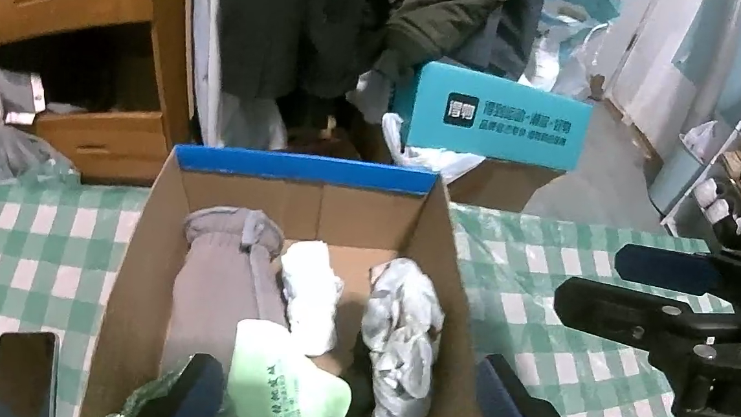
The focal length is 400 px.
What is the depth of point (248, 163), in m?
0.309
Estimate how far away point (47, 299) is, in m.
0.313
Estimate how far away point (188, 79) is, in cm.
69.2
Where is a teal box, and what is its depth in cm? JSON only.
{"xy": [492, 127], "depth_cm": 57.8}
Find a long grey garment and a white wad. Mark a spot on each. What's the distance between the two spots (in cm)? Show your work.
Long grey garment: at (214, 295), depth ≈ 29.6 cm
White wad: at (311, 295), depth ≈ 31.7 cm
Gap in the image plane ≈ 7.5 cm
Depth gap = 31.7 − 29.6 = 2.1 cm
Total distance = √(gap in the image plane² + depth gap²) = √(7.5² + 2.1²) = 7.8 cm
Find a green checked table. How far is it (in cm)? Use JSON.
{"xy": [544, 282], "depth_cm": 41.6}
